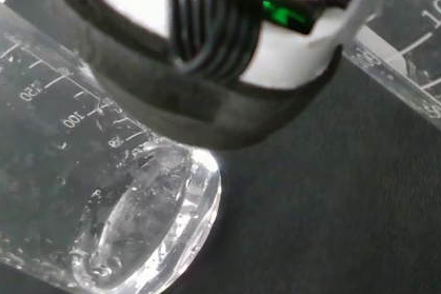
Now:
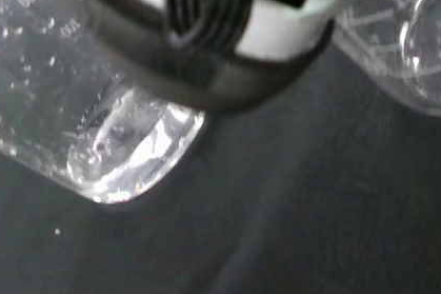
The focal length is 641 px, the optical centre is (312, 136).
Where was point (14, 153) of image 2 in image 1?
[20, 267]
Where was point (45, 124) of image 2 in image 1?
[55, 240]
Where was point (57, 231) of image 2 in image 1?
out of view
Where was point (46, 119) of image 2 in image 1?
[56, 235]
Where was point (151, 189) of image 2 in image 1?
out of view
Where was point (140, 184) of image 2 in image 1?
[151, 290]
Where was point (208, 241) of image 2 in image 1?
out of view
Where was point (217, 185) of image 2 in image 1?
out of view
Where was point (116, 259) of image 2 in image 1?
out of view
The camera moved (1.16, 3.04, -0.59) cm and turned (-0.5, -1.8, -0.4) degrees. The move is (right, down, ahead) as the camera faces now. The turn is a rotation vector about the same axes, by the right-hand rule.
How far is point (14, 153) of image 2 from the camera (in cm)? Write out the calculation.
Same point in image 1: (20, 267)
Lens distortion: small
With the camera's turn undone = (20, 267) rotated by (0.5, 1.8, 0.4) degrees = (44, 257)
Shift in y = 257 − 153 = 104 px
Pixels from centre = 257 − 136 = 121 px
Depth = (focal length × move down − pixels from centre × move ahead) / shift = (641 × 3.04 − 121 × (-0.59)) / 104 = (1948.64 − (-71.39)) / 104 = 2020.03 / 104 = 19.4 cm
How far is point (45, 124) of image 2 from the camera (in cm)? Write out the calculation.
Same point in image 1: (55, 240)
Lens distortion: small
With the camera's turn undone = (55, 240) rotated by (0.5, 1.8, 0.4) degrees = (78, 231)
Shift in y = 231 − 124 = 107 px
Pixels from centre = 231 − 136 = 95 px
Depth = (focal length × move down − pixels from centre × move ahead) / shift = (641 × 3.04 − 95 × (-0.59)) / 107 = (1948.64 − (-56.05)) / 107 = 2004.69 / 107 = 18.7 cm
